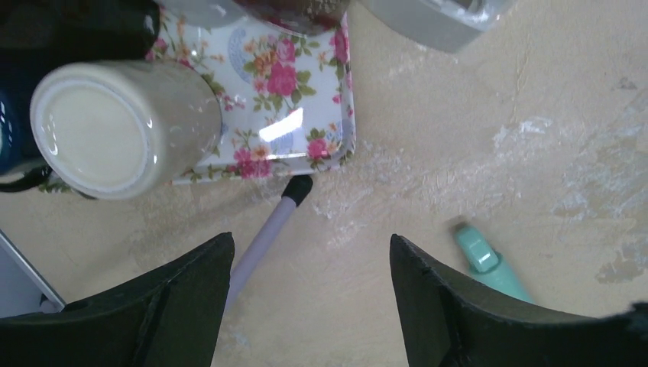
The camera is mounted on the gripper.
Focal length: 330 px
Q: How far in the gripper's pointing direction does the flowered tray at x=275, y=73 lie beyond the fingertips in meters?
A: 0.154
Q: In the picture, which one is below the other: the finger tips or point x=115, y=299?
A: point x=115, y=299
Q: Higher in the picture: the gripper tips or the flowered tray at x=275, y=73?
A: the flowered tray at x=275, y=73
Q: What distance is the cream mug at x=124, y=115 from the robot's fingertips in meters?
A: 0.132
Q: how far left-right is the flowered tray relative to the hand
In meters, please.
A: 0.033 to the left
